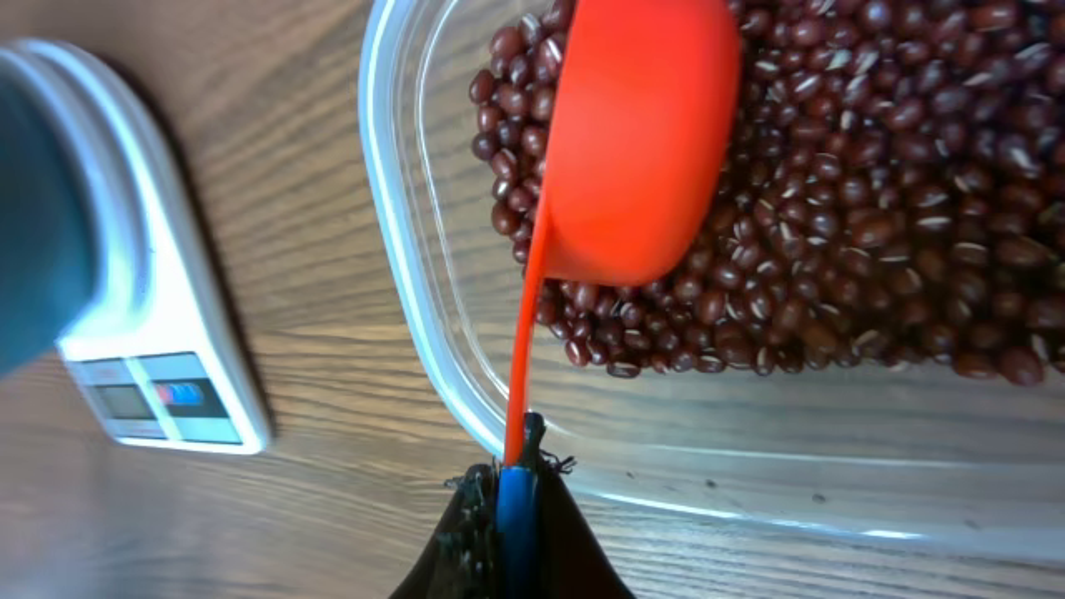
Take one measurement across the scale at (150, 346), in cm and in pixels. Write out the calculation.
Physical size ≈ 21.4 cm
Opposite edges: (41, 41), (186, 450)
Apparent size = √((186 - 41)² + (450 - 41)²) = 434 px
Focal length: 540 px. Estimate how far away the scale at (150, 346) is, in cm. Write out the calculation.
Distance = focal length · physical size / apparent size = 540 · 21.4 / 434 = 26.6 cm
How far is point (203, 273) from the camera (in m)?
0.26
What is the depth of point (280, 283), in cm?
25.0
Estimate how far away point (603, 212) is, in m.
0.10
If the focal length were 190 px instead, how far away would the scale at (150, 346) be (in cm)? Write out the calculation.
Distance = focal length · physical size / apparent size = 190 · 21.4 / 434 = 9.4 cm
